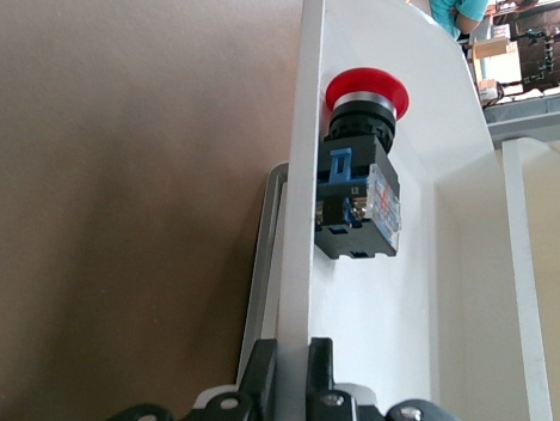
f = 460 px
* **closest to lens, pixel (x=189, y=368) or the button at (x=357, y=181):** button at (x=357, y=181)
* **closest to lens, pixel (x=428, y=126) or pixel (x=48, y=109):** pixel (x=48, y=109)
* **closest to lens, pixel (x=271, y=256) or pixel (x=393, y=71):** pixel (x=393, y=71)
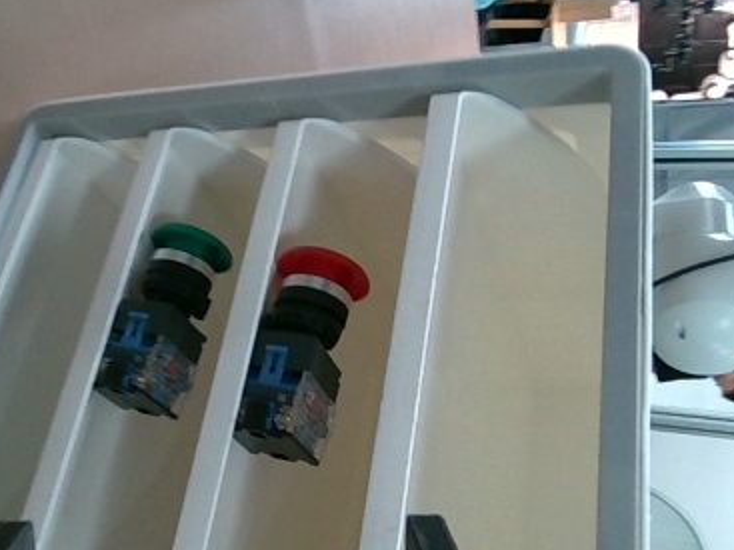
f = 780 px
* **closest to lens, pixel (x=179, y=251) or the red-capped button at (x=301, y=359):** red-capped button at (x=301, y=359)
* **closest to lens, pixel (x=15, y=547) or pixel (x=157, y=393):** pixel (x=15, y=547)
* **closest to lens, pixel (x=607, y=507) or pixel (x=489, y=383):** pixel (x=607, y=507)
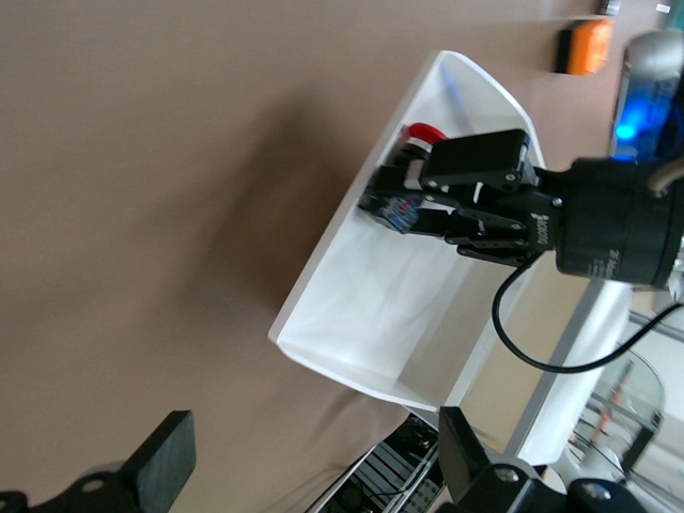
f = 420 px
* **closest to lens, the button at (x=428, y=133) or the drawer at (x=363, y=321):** button
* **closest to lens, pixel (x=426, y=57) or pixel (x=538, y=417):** pixel (x=538, y=417)
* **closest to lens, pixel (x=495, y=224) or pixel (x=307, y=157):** pixel (x=495, y=224)
